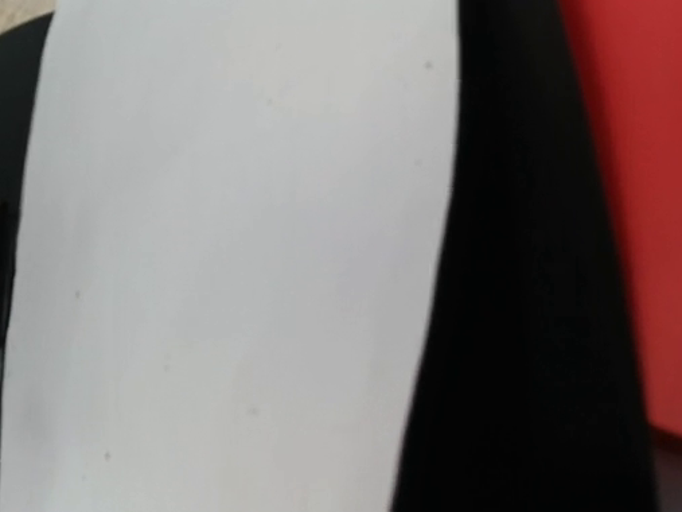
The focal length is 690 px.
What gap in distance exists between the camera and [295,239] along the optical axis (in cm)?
16.0

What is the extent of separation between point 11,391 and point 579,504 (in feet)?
0.730

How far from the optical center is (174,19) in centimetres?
22.4

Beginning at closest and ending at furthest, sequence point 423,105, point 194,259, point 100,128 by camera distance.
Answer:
point 423,105
point 194,259
point 100,128

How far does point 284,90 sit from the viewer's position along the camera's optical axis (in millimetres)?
175

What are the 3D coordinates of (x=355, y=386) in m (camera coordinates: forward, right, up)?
(0.133, 0.003, -0.026)

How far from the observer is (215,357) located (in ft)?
0.557

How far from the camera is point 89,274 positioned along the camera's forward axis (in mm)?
223

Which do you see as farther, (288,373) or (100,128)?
(100,128)

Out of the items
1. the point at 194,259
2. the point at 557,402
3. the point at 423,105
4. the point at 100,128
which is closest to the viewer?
the point at 557,402

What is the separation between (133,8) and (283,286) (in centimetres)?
14.9

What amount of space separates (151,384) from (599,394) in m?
0.129

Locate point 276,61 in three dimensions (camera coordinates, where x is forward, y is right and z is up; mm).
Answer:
(180, -17, 52)

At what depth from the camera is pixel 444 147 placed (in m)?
0.132

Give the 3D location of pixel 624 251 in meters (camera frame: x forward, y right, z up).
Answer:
(0.100, 0.043, 0.001)

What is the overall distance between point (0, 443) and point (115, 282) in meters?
0.093

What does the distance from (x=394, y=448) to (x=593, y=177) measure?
0.059 meters

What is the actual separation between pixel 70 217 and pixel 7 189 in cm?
7.9

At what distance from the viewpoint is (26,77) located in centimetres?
32.0

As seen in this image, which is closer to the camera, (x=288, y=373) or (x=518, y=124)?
(x=518, y=124)

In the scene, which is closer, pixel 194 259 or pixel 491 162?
pixel 491 162

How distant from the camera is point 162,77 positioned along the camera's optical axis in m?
0.220

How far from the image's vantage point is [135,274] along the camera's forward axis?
203mm
